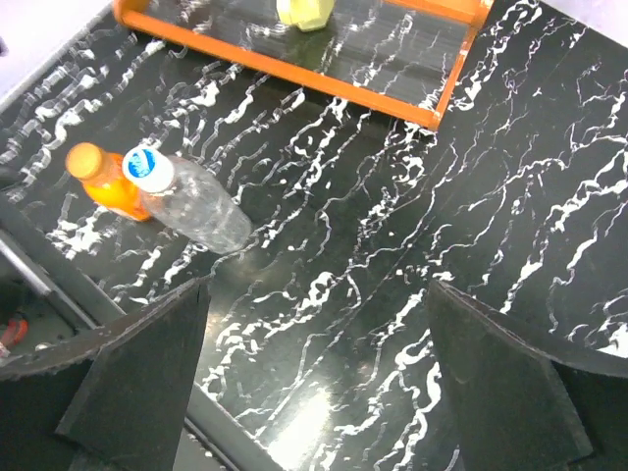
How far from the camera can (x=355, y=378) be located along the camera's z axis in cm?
44.3

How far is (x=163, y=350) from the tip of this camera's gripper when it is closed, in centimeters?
6.0

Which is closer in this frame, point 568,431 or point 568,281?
point 568,431

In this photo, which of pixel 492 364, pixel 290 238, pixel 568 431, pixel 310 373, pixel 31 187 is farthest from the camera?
pixel 31 187

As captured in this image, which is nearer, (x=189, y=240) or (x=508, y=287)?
(x=508, y=287)

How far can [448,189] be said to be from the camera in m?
0.490

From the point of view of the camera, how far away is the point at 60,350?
84 millimetres

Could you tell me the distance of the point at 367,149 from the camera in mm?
510

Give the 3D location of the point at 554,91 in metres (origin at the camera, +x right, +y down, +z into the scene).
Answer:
(0.321, -0.200, 0.514)

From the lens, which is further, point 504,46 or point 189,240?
point 504,46

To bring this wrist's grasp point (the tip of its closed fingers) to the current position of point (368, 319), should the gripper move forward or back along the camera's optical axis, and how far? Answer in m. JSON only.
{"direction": "forward", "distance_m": 0.309}

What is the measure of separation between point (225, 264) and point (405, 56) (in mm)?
381

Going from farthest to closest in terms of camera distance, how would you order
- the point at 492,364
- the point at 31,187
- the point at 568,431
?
the point at 31,187, the point at 492,364, the point at 568,431

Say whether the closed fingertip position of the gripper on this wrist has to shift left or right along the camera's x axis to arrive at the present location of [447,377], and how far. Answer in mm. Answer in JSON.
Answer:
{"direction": "right", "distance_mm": 44}

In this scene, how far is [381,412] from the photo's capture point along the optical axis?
43.2 centimetres

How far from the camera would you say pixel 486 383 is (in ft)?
0.314

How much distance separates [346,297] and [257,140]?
0.798 feet

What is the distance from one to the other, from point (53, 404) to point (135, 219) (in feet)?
1.572

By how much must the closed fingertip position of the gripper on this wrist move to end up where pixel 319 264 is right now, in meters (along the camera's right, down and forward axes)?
(0.004, 0.011, 0.328)

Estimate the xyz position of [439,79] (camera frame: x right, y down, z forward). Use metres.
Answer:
(0.167, -0.220, 0.527)

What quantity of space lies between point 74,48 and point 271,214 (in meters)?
0.414

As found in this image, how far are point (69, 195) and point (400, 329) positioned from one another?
1.555ft

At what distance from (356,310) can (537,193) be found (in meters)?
0.272

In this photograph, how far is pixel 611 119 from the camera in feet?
1.640

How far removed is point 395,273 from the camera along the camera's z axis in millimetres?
469

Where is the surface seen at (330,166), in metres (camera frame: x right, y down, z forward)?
(0.016, -0.097, 0.508)

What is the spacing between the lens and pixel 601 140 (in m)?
0.494
